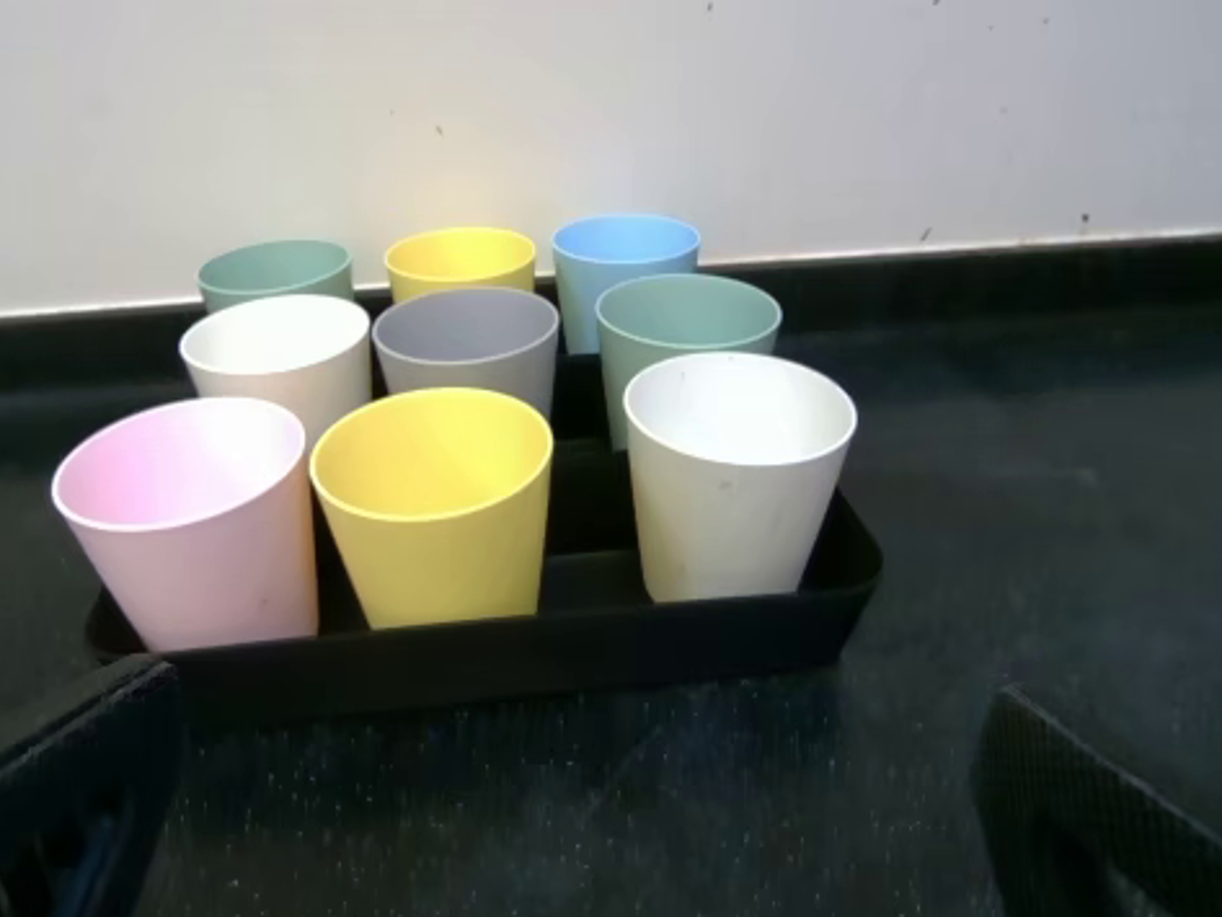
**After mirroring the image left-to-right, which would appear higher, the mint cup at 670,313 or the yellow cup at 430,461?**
the mint cup

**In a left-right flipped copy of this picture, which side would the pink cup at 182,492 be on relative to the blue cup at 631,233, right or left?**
right

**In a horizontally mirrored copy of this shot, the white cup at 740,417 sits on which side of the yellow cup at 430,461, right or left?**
left

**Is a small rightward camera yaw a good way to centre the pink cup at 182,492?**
no

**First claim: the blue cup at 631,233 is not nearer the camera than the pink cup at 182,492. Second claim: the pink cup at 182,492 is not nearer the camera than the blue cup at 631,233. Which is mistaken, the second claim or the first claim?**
the second claim

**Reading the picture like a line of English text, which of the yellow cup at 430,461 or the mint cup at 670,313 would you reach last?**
the mint cup

